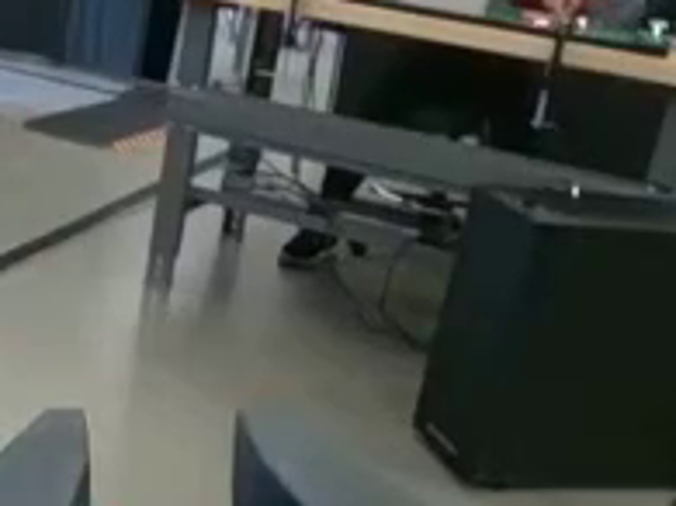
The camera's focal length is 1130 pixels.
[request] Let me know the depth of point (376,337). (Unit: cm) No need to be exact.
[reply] 309
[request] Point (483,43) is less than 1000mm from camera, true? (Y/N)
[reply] N
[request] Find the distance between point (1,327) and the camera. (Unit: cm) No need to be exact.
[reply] 264
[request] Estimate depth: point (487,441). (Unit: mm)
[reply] 2335
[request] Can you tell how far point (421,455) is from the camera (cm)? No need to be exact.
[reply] 246
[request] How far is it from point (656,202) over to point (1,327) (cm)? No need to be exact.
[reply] 146
